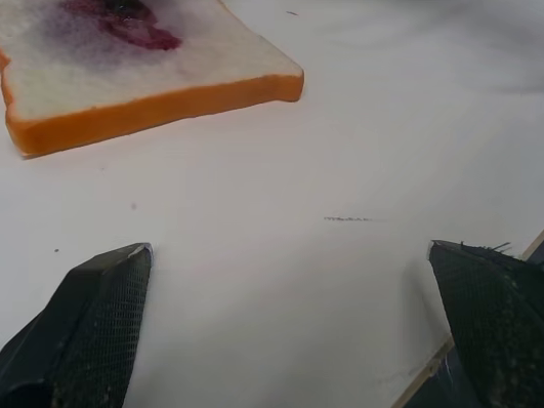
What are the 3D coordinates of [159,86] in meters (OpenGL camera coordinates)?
(-0.040, 0.042, -0.144)

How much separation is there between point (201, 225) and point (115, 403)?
0.054 m

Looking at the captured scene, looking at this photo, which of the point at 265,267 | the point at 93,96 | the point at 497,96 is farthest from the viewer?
the point at 497,96

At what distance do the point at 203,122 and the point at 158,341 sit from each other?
0.087 meters

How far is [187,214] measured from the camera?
0.120m

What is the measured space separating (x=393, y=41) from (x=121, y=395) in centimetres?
22.0

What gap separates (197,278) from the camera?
0.106 meters

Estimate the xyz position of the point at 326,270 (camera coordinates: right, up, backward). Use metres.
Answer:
(0.015, -0.019, -0.115)

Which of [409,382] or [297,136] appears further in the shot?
[297,136]

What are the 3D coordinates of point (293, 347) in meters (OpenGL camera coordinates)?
(0.005, -0.035, -0.099)

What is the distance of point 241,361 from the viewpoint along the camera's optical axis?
94 mm

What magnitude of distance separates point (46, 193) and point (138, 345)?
56 millimetres

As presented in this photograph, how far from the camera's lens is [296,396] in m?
0.091

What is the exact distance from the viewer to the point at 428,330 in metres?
0.108

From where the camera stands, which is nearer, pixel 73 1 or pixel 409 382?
pixel 409 382

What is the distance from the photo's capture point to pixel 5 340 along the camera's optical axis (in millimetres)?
86

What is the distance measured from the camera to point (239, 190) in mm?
131

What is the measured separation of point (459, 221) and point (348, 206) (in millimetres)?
39

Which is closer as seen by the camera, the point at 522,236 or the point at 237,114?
the point at 522,236

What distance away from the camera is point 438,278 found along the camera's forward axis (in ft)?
0.317

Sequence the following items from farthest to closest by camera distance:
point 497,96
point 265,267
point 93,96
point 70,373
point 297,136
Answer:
point 497,96
point 297,136
point 93,96
point 265,267
point 70,373

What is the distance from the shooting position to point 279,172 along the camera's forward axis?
14.0cm

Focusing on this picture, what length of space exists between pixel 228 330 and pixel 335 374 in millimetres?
28
